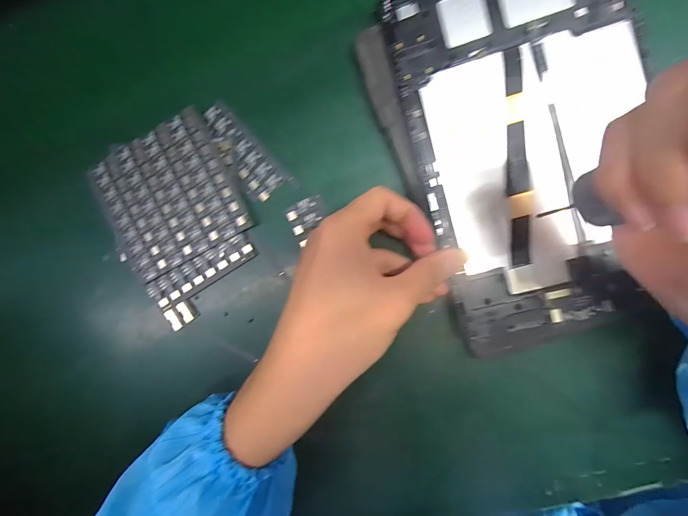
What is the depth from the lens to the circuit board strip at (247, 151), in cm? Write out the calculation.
Opposite edges: (204, 111), (275, 190)
Physical span across the line of sight: about 8.4 cm
Span in the image = sqrt((275 - 204)^2 + (190 - 111)^2) = 106 px
Focal length: about 310 px
Depth = focal length * physical span / span in the image = 310 * 8.4 / 106 = 24.6 cm
